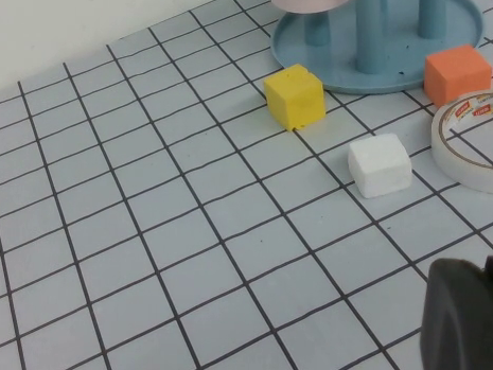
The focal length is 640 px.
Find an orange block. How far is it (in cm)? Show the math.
Position in the image: (457, 71)
Endpoints: (425, 84), (486, 62)
Size in the image = √((486 − 425)² + (84 − 62)²) = 65 px
True size ≈ 4.8 cm
Distance from the camera = focal length × true size / size in the image = 640 × 4.8 / 65 = 47.3 cm
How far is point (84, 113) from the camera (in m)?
0.587
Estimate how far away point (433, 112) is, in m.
0.503
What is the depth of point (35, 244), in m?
0.470
